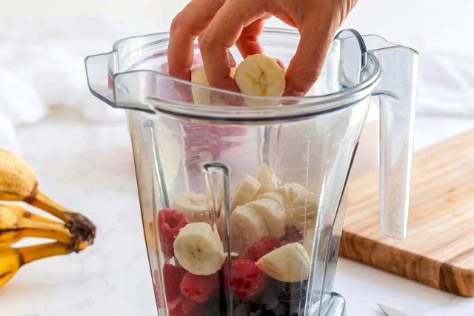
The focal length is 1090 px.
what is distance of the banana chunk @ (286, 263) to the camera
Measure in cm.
61.7 centimetres, roughly.

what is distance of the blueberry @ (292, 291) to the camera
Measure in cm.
63.2 centimetres, roughly.

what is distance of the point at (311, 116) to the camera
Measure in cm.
58.2 centimetres, roughly.

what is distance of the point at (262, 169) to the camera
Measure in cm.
61.4 centimetres, roughly.

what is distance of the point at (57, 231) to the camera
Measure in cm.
80.5 centimetres, roughly.

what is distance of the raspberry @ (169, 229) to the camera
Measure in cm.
63.1 centimetres, roughly.

